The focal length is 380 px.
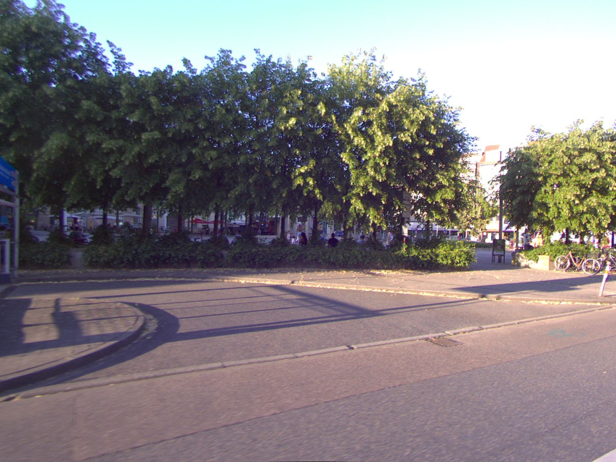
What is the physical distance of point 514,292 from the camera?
9.85 meters

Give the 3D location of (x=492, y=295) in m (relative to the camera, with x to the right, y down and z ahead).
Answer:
(4.71, 1.59, 9.57)

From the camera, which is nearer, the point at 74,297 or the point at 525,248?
the point at 74,297

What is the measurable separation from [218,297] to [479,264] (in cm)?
1286

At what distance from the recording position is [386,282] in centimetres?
1061

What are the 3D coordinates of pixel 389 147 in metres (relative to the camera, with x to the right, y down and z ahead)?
(3.03, -2.97, 14.02)

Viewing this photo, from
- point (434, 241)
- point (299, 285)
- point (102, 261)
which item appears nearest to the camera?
point (299, 285)

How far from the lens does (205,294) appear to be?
863cm

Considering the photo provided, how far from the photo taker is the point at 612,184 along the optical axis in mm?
17626

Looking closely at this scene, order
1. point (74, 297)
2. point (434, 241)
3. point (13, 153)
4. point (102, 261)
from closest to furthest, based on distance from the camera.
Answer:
point (74, 297), point (13, 153), point (102, 261), point (434, 241)

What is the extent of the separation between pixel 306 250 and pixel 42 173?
8.80 m

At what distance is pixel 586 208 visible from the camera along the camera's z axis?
17.2 metres

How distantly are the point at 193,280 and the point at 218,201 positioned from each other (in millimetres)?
4004

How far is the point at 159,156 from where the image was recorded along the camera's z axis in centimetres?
1227

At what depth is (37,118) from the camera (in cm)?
1194

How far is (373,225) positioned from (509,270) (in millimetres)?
5712

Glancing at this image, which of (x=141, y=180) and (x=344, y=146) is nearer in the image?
(x=141, y=180)

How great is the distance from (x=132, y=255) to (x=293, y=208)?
5.71 metres

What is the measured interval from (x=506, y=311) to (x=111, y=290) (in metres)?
8.84

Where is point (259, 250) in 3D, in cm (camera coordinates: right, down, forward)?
(-176, 70, 1392)

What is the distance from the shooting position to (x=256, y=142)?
12.8 metres

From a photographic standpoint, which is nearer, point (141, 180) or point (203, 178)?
point (141, 180)

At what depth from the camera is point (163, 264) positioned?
13352 mm
